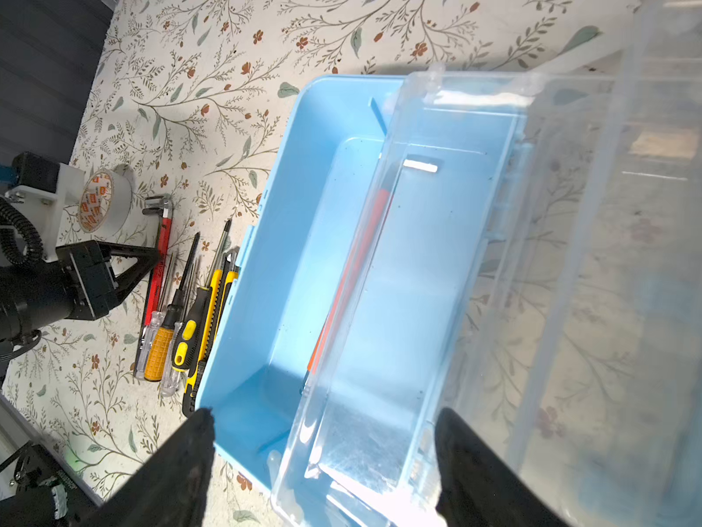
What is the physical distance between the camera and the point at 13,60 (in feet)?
1.43

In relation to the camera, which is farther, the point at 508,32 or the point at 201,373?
the point at 201,373

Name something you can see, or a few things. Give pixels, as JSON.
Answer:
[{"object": "orange hex key", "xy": [316, 354]}]

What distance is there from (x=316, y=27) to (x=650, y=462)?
1.403 feet

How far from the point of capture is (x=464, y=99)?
16.3cm

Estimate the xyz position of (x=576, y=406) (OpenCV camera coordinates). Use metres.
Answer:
(0.138, 0.082, 0.198)

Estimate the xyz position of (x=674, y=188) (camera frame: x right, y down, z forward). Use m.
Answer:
(0.195, -0.043, 0.198)

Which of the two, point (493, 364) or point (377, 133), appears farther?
point (377, 133)

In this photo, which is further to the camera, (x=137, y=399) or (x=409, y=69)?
(x=137, y=399)

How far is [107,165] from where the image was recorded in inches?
17.24

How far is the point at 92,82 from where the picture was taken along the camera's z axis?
0.54 m

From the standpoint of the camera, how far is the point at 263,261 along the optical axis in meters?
0.23

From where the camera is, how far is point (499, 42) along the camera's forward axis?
0.814ft

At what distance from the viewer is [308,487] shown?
6.78 inches

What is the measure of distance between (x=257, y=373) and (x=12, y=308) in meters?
0.21

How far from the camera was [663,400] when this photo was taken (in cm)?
18.5

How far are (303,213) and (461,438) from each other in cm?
21.0

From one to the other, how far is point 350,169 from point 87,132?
526 mm
